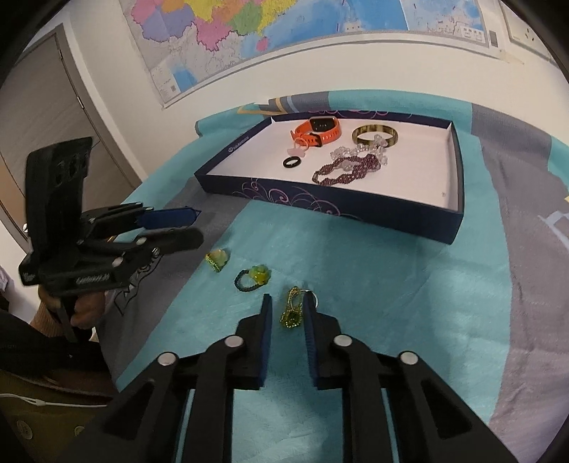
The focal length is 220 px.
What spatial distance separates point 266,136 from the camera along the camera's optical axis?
33.3 centimetres

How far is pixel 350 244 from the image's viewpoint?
0.515 ft

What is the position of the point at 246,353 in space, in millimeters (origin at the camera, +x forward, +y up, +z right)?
(74, -40, -14)

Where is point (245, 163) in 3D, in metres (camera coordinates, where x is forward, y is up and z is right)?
(0.298, 0.121, -0.058)

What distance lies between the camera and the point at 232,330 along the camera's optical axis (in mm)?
141

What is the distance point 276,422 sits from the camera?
93 millimetres

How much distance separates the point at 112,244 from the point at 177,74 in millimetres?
638

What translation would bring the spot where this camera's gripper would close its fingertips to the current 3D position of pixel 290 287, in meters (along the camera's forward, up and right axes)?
(0.021, 0.008, 0.002)

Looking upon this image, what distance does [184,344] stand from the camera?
14.3cm

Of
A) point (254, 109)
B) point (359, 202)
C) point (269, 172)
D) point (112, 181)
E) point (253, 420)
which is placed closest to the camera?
point (253, 420)

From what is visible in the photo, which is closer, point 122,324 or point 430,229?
point 430,229

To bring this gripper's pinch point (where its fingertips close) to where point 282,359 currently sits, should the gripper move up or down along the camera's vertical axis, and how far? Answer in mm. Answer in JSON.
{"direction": "down", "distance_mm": 31}

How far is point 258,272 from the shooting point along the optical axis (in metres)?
0.155

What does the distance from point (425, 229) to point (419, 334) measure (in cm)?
7.3

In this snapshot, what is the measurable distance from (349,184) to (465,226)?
0.116 m

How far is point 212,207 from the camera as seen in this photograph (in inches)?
9.95

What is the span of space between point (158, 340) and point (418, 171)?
29.1cm

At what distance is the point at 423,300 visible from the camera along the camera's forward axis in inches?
4.40

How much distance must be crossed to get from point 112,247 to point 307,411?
0.161 metres

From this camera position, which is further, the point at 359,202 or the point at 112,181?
the point at 112,181

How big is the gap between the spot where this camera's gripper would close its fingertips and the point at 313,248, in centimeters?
5.5

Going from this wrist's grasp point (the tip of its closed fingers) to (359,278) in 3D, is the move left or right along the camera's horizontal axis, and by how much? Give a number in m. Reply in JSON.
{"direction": "right", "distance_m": 0.047}

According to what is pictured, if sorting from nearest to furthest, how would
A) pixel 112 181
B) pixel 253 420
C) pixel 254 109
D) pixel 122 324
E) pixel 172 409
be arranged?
pixel 172 409, pixel 253 420, pixel 122 324, pixel 254 109, pixel 112 181

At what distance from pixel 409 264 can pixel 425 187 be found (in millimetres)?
89

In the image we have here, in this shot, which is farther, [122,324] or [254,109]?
[254,109]

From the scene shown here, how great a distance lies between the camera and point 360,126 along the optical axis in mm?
256

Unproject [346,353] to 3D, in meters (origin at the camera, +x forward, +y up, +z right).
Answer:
(0.070, -0.038, 0.022)
